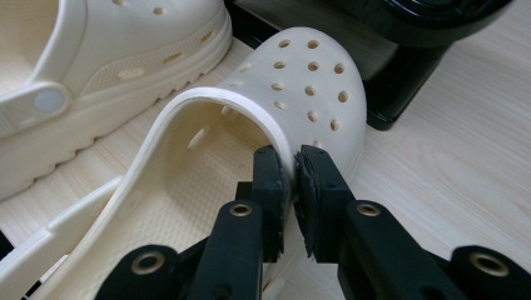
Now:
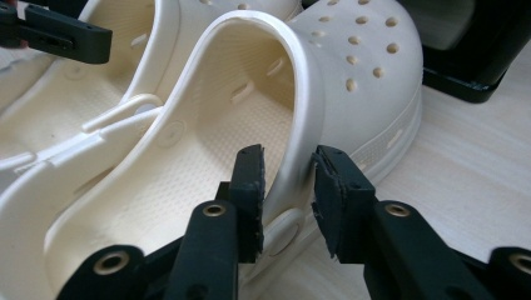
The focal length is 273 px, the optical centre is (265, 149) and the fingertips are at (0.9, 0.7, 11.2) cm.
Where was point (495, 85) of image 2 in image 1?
[395, 118]
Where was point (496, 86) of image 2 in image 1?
[396, 119]
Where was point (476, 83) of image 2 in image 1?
[383, 116]
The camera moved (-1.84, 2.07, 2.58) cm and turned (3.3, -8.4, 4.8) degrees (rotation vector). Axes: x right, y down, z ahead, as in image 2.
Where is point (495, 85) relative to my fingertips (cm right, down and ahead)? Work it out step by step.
In image 1: (395, 118)
Lens distortion: small
With the camera's turn undone = (395, 118) rotated by (-3.3, 8.4, -4.8) degrees = (444, 119)
Shift in x = 444 - 495 = -51 px
Pixels from centre = 444 - 265 = 179 px
Depth = (focal length * move right - pixels from centre * move ahead) / shift = (273 * (-1.84) - 179 * 2.58) / (-51) = (-502.32 - 461.82) / (-51) = -964.14 / (-51) = 18.9 cm
Right of the camera: about 16.1 cm
Down from the camera: about -4.5 cm
From the fingertips = (right, down, depth) - fingertips = (16.1, -4.5, 18.9) - (0.9, 0.7, 11.2) = (15.2, -5.2, 7.7) cm
Is that point where the fingertips would close? no
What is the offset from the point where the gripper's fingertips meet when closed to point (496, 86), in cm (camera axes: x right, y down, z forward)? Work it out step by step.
In image 1: (396, 119)
Lens distortion: small
With the camera's turn undone = (396, 119) rotated by (-3.3, 8.4, -4.8) degrees = (446, 119)
Shift in x = 446 - 496 = -50 px
Pixels from centre = 446 - 265 = 181 px
Depth = (focal length * move right - pixels from centre * move ahead) / shift = (273 * (-1.84) - 181 * 2.58) / (-50) = (-502.32 - 466.98) / (-50) = -969.3 / (-50) = 19.4 cm
Right of the camera: about 16.6 cm
Down from the camera: about -4.5 cm
From the fingertips = (right, down, depth) - fingertips = (16.6, -4.5, 19.4) - (0.9, 0.7, 11.2) = (15.7, -5.2, 8.2) cm
Is that point where the fingertips would close? no
